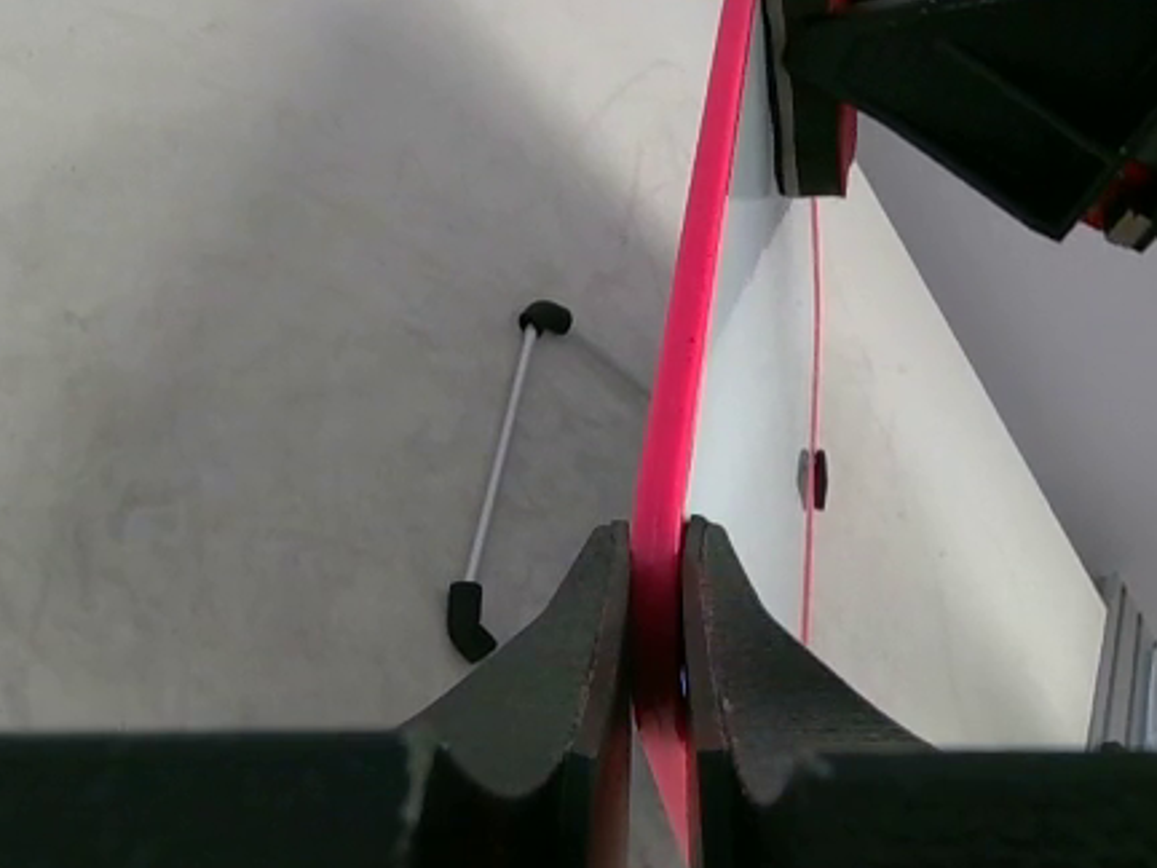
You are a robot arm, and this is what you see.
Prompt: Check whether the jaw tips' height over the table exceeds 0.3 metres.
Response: No.

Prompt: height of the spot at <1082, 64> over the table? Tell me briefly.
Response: It's 0.227 metres up.

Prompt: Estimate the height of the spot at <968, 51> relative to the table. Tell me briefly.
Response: Its height is 0.208 metres.

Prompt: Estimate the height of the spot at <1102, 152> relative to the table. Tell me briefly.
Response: It's 0.222 metres up.

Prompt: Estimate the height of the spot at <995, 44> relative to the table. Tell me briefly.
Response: It's 0.214 metres up.

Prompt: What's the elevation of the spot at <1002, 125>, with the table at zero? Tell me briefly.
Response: It's 0.206 metres up.

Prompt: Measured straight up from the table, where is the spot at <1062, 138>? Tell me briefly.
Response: Its height is 0.216 metres.

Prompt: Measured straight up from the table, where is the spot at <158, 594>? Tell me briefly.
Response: Its height is 0.000 metres.

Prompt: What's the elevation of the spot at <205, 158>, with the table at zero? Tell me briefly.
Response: It's 0.000 metres up.

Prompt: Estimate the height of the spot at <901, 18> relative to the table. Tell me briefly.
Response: It's 0.200 metres up.

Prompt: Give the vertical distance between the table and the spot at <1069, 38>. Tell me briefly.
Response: Its height is 0.227 metres.

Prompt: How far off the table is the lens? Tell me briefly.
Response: It's 0.256 metres up.

